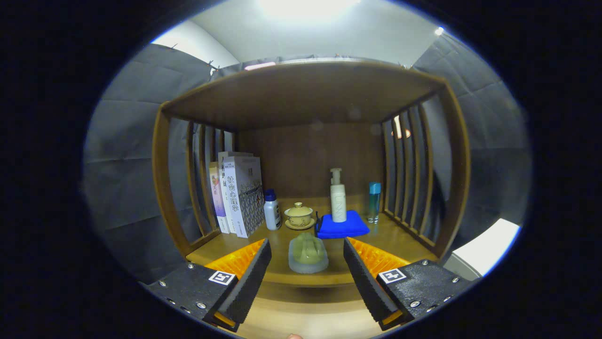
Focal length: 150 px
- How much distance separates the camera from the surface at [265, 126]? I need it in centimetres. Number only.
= 48.6
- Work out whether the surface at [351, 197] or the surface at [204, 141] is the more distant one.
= surface at [351, 197]
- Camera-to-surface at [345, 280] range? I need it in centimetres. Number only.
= 19.6
